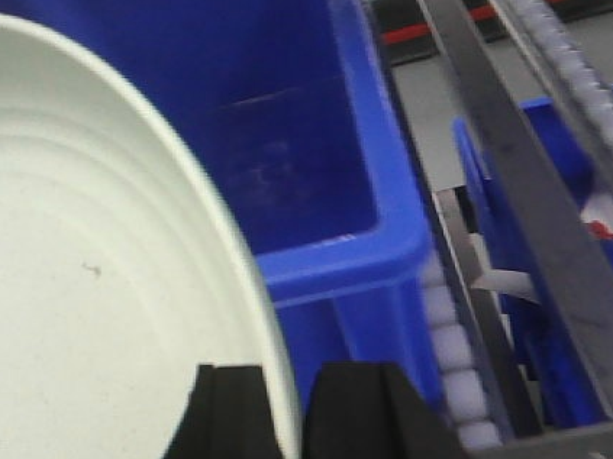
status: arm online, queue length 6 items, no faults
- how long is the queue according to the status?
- the queue length is 6 items.
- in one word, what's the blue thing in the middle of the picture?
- bin
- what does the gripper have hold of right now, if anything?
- a white plate-like object
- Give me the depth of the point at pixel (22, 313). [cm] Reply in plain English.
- The depth of the point at pixel (22, 313) is 17.6 centimeters.
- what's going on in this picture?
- a round white plate-like object is up close on the left, with blue plastic bins and a metal rail with rollers behind it.
